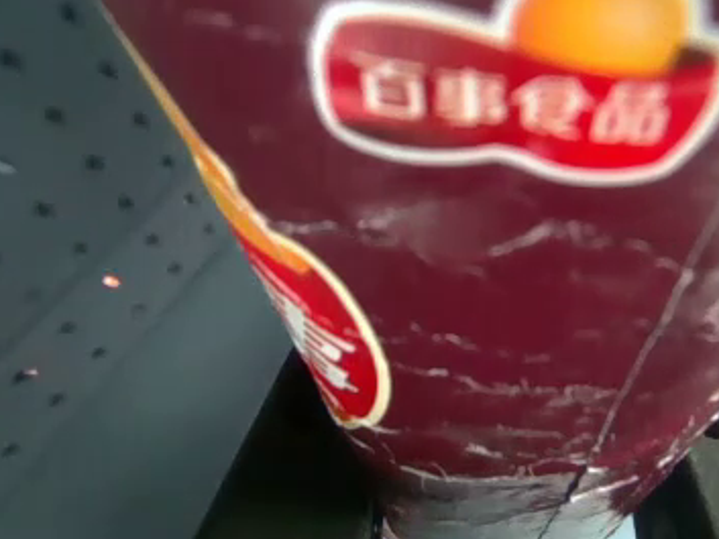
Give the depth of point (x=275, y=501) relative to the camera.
Maybe 7.9 centimeters.
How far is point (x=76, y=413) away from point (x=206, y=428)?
They're about 5.9 centimeters apart.
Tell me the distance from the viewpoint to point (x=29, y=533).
Close to 28.6 centimeters.
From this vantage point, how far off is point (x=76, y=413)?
Estimated at 31.1 centimeters.
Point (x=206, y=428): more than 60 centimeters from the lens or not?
no
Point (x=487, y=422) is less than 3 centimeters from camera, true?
no
